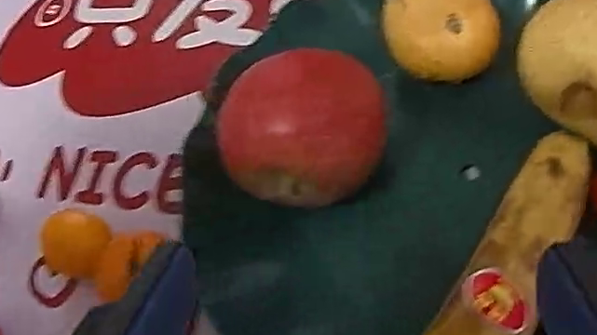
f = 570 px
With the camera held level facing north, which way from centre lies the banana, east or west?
east
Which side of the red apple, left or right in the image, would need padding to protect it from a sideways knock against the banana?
right
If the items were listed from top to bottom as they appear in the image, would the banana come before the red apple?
no
